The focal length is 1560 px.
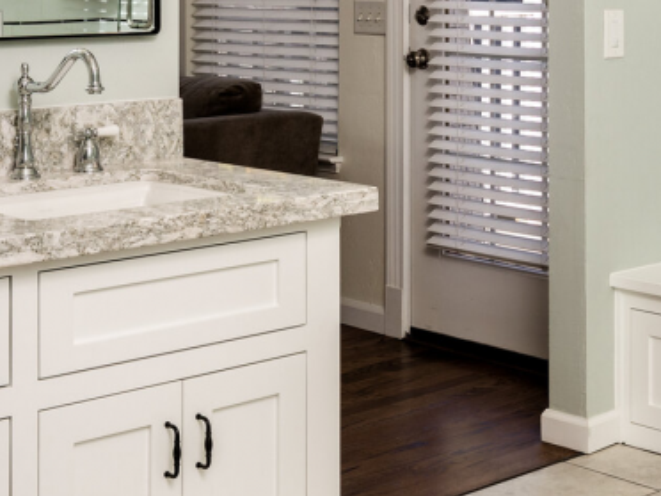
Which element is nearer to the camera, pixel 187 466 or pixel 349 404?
pixel 187 466

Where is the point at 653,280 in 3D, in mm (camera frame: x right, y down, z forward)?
(872, 86, 4199)

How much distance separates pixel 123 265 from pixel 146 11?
2.80ft

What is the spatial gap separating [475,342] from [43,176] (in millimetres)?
2673

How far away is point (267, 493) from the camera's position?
265 centimetres

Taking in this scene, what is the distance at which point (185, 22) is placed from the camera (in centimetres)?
632

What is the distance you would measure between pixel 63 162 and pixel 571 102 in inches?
64.1

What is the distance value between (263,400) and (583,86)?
5.87ft

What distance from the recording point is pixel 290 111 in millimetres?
5302

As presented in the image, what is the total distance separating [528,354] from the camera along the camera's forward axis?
5.19m

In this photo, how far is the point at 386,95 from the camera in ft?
18.1

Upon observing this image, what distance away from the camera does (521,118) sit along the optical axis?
5076 millimetres

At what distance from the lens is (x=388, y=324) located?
18.6ft

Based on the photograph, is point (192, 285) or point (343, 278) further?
point (343, 278)

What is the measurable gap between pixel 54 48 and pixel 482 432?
1946 millimetres

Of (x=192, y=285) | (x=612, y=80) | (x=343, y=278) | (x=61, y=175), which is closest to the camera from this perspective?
(x=192, y=285)

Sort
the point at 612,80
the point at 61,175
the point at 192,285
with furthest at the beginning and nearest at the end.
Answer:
the point at 612,80
the point at 61,175
the point at 192,285

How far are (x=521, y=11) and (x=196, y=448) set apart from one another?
2.83 metres

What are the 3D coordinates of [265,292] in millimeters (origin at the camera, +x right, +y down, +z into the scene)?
(-108, 74, 2628)

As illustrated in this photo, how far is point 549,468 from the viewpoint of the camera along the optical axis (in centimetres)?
412

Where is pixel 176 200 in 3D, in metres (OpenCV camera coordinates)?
(-0.28, -0.09, 2.82)

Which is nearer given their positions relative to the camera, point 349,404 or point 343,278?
point 349,404

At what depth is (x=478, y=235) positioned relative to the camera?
5.30m
